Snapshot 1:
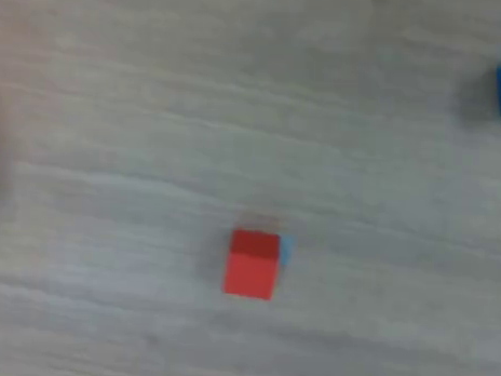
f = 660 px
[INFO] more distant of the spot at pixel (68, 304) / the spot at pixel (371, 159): the spot at pixel (68, 304)
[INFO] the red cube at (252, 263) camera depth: 32.8cm
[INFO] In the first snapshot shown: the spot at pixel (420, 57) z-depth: 30.3cm
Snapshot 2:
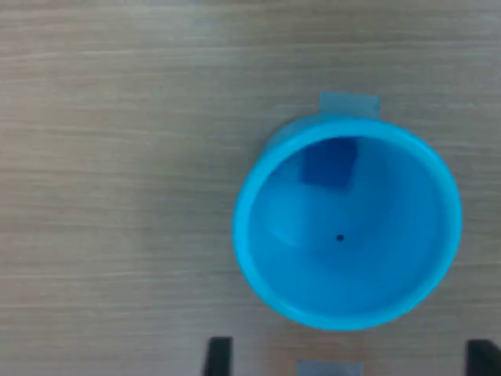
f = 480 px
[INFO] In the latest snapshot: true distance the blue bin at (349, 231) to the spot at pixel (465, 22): 12.9cm
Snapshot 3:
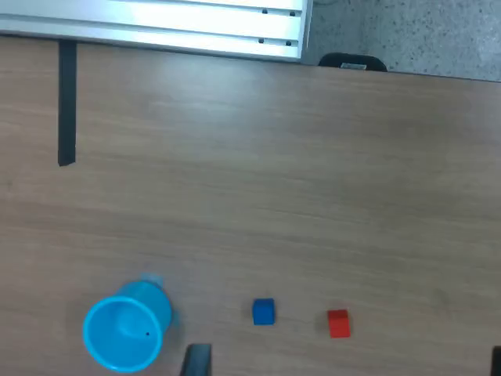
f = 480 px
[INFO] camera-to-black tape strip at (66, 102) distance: 61.1cm
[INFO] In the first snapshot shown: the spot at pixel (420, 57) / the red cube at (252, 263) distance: 12.7cm
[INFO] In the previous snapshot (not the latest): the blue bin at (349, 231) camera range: 28.6cm
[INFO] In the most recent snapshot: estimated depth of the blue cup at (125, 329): 66.3cm
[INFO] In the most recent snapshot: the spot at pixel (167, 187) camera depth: 61.9cm
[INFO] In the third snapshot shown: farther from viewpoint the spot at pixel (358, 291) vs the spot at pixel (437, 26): the spot at pixel (437, 26)
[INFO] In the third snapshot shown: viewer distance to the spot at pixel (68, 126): 61.6cm
